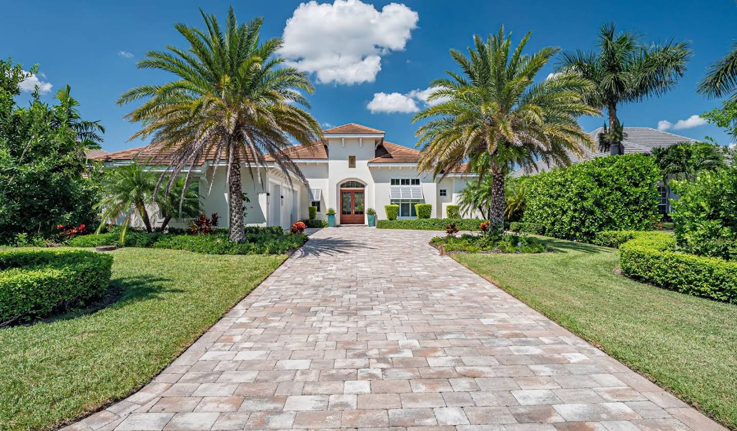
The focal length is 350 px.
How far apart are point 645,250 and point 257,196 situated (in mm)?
16630

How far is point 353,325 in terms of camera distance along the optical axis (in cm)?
559

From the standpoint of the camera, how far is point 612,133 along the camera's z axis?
785 inches

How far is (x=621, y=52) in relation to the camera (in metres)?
19.4

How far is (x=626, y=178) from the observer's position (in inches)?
588

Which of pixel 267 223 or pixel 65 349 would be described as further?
pixel 267 223

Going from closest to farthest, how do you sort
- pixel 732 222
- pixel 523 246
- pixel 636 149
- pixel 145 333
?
1. pixel 145 333
2. pixel 732 222
3. pixel 523 246
4. pixel 636 149

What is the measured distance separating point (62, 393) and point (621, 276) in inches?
445

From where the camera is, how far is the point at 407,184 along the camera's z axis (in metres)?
27.3

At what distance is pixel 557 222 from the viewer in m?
17.5

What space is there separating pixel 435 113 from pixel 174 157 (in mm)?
10174

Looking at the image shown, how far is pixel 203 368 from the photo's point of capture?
4.15 m

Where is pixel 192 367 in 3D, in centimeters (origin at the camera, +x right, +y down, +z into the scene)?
(-211, 182, 418)

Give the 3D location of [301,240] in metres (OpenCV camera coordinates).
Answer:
(-3.03, 1.13, 15.76)

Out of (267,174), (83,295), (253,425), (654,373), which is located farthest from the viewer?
(267,174)

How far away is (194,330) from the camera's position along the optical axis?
524 centimetres

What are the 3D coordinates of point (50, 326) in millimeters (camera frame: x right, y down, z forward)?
(-4793, 1673, 5270)

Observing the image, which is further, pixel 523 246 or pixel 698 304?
pixel 523 246

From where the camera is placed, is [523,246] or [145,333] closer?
[145,333]

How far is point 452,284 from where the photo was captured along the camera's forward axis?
847cm

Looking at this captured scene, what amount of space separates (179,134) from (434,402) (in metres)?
13.4

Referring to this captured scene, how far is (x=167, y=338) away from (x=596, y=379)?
542 cm

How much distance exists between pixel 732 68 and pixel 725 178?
35.3 feet
